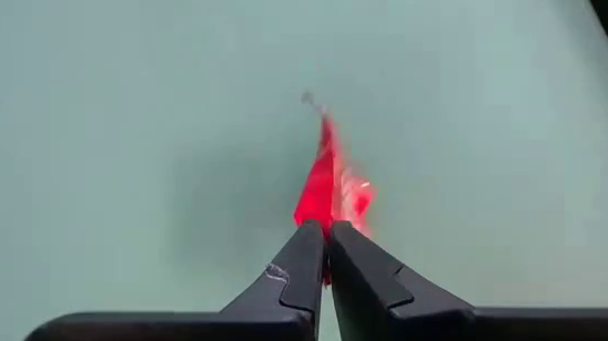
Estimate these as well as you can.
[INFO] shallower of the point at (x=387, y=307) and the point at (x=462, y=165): point at (x=387, y=307)
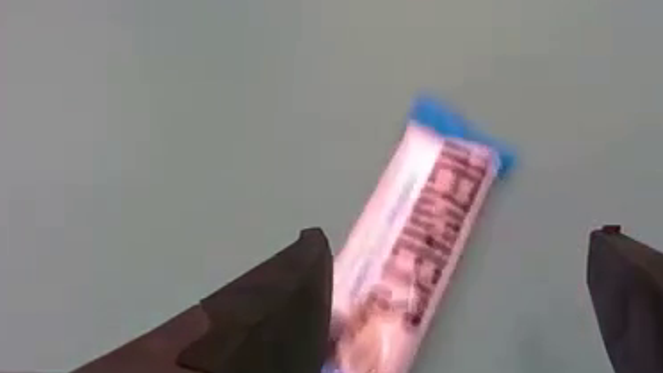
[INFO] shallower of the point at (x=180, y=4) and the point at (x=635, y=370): point at (x=635, y=370)
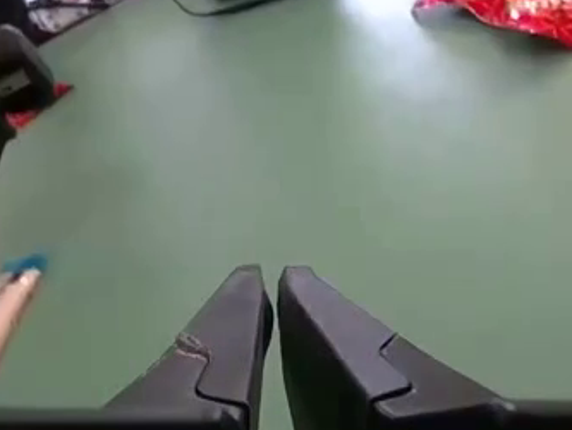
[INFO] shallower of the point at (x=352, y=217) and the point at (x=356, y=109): point at (x=352, y=217)
